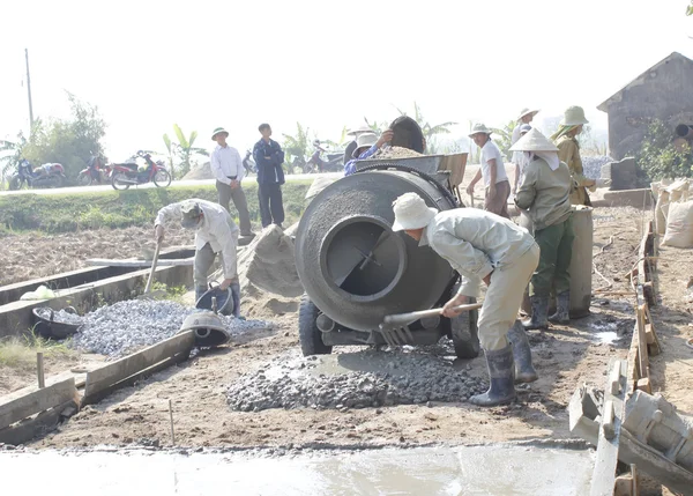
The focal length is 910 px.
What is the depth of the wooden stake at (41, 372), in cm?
634.8
